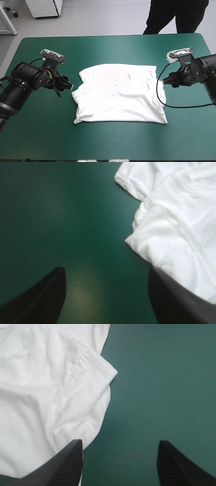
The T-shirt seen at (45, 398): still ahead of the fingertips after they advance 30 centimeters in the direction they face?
nope
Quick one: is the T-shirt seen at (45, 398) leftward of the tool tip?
yep
